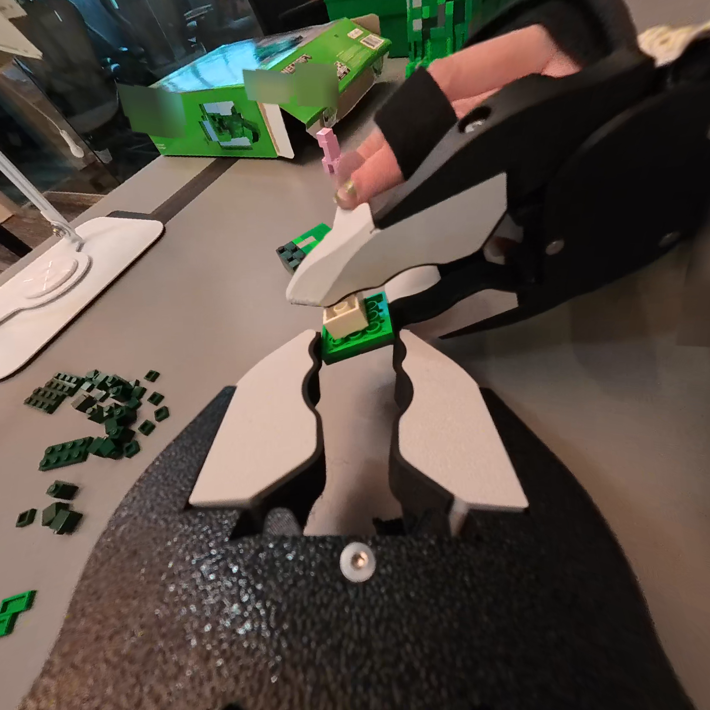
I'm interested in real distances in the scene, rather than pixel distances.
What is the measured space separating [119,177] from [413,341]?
10.600ft

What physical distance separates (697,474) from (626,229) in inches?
4.25

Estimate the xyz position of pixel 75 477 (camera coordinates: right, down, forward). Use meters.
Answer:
(-0.178, 0.078, 0.190)

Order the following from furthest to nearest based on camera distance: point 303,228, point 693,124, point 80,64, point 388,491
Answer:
point 80,64 > point 303,228 > point 388,491 > point 693,124

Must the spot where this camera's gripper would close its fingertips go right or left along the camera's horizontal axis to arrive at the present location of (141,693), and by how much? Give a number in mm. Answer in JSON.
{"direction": "left", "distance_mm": 27}

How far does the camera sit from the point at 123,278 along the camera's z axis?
0.312 metres

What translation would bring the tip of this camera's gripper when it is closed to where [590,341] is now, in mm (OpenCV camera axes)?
(131, 2, 22)

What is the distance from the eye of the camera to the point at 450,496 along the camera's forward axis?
6.4 cm

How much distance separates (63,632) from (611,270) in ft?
0.597

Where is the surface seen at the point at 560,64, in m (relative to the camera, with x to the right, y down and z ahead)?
(0.066, -0.094, 0.096)

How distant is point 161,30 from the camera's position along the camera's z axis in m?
2.414

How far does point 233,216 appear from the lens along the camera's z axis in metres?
0.335

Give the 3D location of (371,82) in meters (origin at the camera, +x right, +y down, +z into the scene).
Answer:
(0.023, -0.372, 0.407)

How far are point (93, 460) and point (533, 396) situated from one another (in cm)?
27.1

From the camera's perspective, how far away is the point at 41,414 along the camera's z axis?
22.7cm

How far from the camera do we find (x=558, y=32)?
9.6 cm

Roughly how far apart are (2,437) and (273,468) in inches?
11.46

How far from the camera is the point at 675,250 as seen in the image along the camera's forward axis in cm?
18.6

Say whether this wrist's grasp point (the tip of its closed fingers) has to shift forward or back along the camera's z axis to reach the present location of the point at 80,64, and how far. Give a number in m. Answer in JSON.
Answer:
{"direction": "forward", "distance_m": 1.953}

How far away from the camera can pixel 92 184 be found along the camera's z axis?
2541 millimetres

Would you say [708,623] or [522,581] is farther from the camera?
[708,623]

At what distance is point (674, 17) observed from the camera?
36.5cm

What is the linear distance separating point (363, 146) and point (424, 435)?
120 mm

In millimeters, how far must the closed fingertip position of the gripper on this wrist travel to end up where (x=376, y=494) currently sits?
79

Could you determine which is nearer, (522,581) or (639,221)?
(522,581)

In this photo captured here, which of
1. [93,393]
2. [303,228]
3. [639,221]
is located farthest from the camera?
[303,228]
